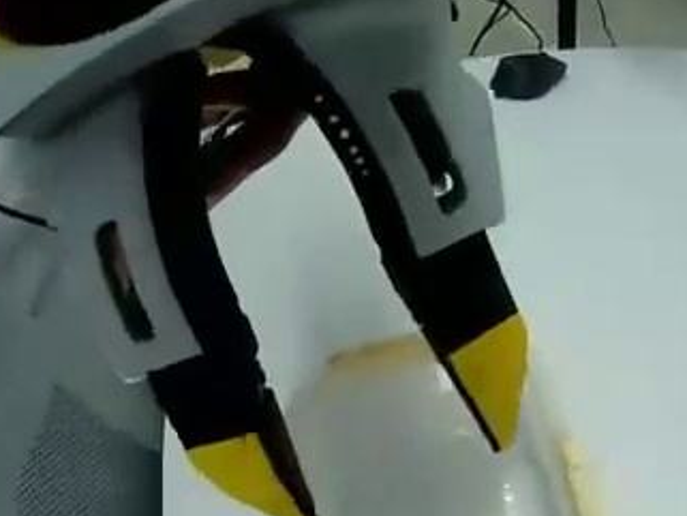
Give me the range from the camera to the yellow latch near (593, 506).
169 millimeters
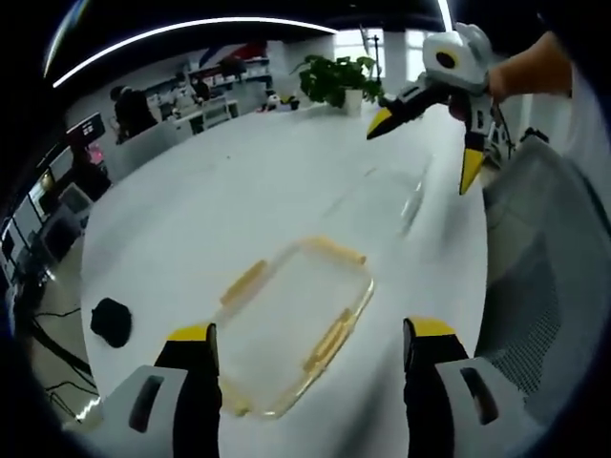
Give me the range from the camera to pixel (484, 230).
227 millimeters
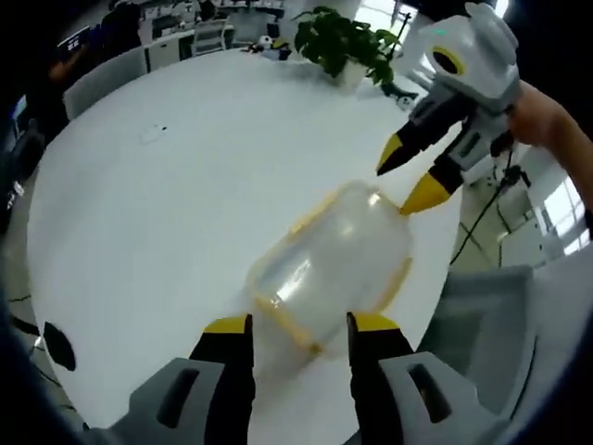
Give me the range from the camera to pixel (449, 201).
378 millimeters
